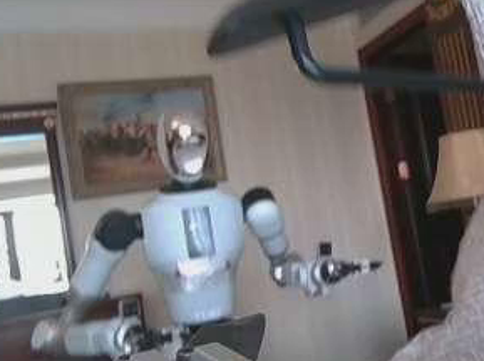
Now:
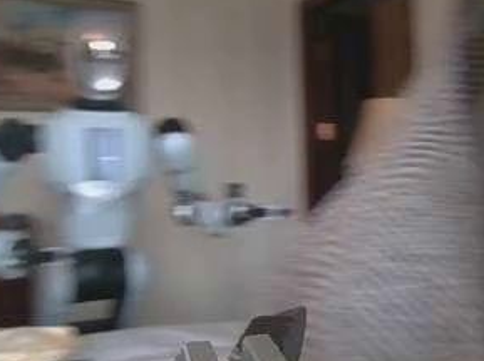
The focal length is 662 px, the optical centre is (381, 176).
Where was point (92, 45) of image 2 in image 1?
[177, 131]
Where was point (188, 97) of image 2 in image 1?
[268, 163]
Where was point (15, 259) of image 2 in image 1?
[132, 345]
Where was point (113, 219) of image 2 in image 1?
[214, 292]
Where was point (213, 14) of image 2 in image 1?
[280, 76]
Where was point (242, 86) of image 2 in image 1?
[316, 140]
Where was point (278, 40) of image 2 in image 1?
[345, 91]
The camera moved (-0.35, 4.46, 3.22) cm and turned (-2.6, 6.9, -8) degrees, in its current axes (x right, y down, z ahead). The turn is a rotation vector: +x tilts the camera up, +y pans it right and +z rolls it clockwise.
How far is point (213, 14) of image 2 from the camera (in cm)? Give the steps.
Match in image 1: (280, 76)
Lens distortion: small
Without the rotation = (280, 76) rotated by (2.6, -6.9, 8) degrees = (213, 23)
Parallax in y = 23 − 14 = 9 px, too small to triangulate
Depth ≈ 384.7 cm
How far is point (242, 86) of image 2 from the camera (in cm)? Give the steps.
Match in image 1: (316, 140)
Lens distortion: small
Without the rotation = (316, 140) rotated by (2.6, -6.9, 8) degrees = (242, 94)
Parallax in y = 94 − 86 = 8 px, too small to triangulate
Depth ≈ 393.2 cm
